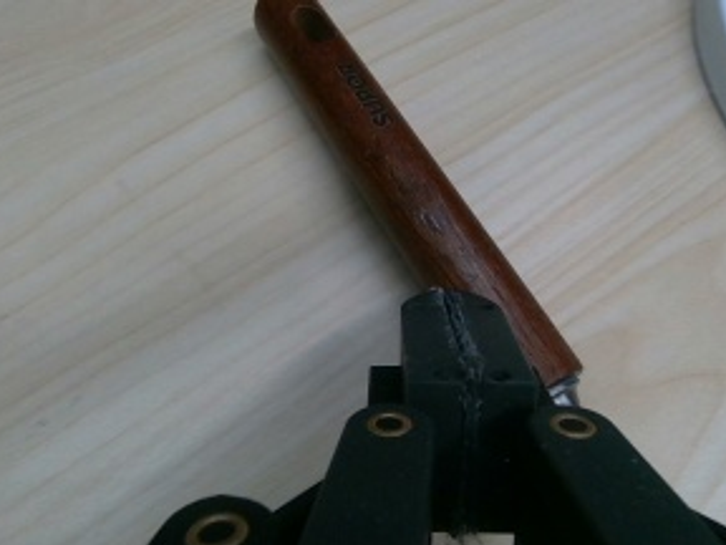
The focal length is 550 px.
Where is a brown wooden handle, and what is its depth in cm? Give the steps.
Pixel: (452, 253)
Edge pixels: (378, 217), (441, 171)
Apparent span = sqrt((441 - 378)^2 + (217 - 171)^2) = 78 px
True span ≈ 1.5 cm
Distance from the camera = focal length * true span / apparent span = 550 * 1.5 / 78 = 10.6 cm
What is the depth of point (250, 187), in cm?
13.5
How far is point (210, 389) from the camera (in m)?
0.11
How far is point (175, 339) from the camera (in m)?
0.12
